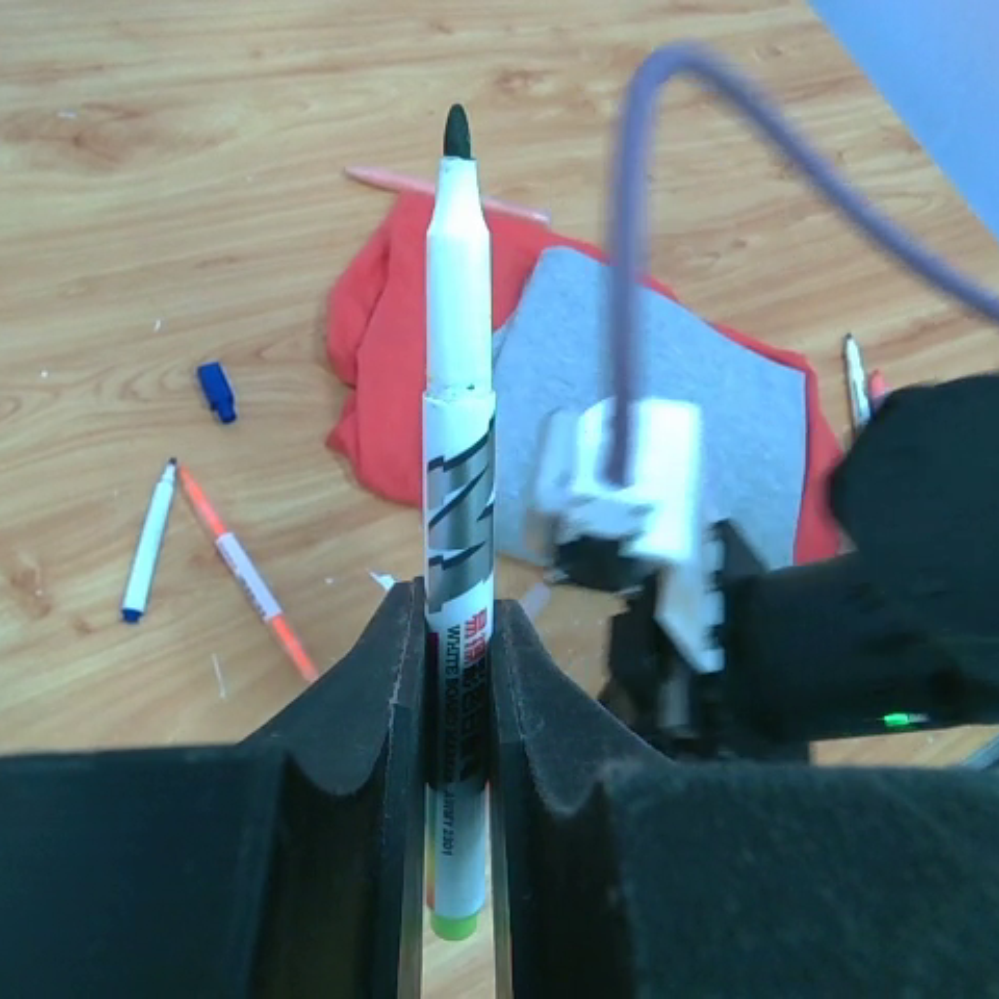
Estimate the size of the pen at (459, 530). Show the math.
Physical span ≈ 12.2 cm
Edge pixels: (459, 107), (459, 937)
Apparent span = 937 - 107 = 830 px
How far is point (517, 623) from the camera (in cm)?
12.6
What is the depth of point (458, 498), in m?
0.110
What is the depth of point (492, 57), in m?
0.616
